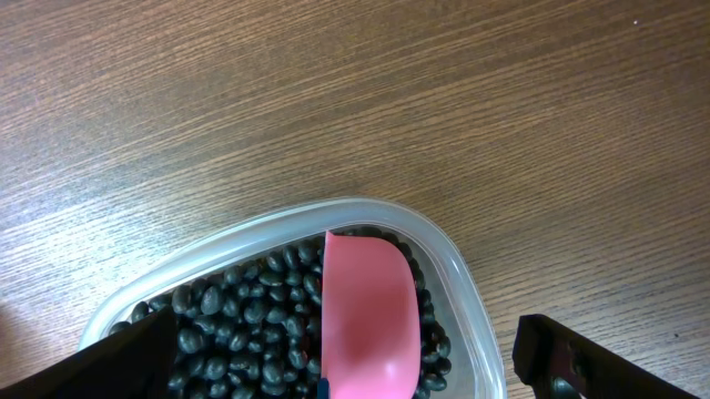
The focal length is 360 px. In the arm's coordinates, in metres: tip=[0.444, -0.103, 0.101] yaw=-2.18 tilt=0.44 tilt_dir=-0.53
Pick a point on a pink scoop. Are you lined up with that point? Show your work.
Pink scoop: pixel (381, 300)
Where the gripper would land: (355, 294)
Gap right in the image ≈ 0.010 m
Gap up in the image ≈ -0.002 m
Image right, in the arm's axes = (cos(yaw), sin(yaw)) = (cos(-2.18), sin(-2.18)) = (-0.572, -0.820)
Image up, in the arm's axes = (-sin(yaw), cos(yaw)) = (0.820, -0.572)
Move = gap right * image right + gap up * image up = 0.010 * (-0.572, -0.820) + (-0.002) * (0.820, -0.572) = (-0.007, -0.007) m
Target = tip + move = (0.444, -0.103) + (-0.007, -0.007) = (0.437, -0.110) m
Distance to move = sqrt((-0.007)^2 + (-0.007)^2) = 0.010 m
Lined up (within 0.02 m)? 0.010 < 0.02, so yes
